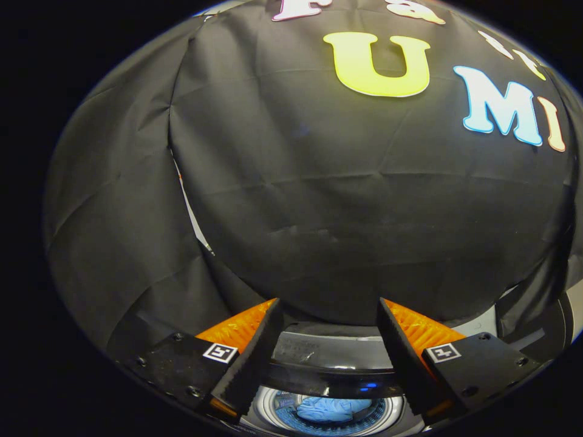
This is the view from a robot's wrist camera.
### How far is the open washer at (x=329, y=358) from me, looking through this camera? (Unit: mm) A rough figure will do.
234 millimeters

### What's the depth to the black cloth wall at (x=329, y=200)? (Unit: mm) A rough figure will do.
556 millimeters

### In terms of distance to the camera, which is greater: the point at (x=452, y=321) or the point at (x=483, y=240)?
the point at (x=452, y=321)

### Which of the point at (x=482, y=291) or the point at (x=231, y=94) is the shorter distance from the camera?
the point at (x=231, y=94)

### What distance separates the point at (x=234, y=206) from the camera? (Unit: mm) A rough figure will do.
562 millimeters

### How long would a straight line from the open washer at (x=329, y=358) to the black cloth wall at (x=329, y=200) be? (Unit: mm) A rough figure will do.
451 millimeters

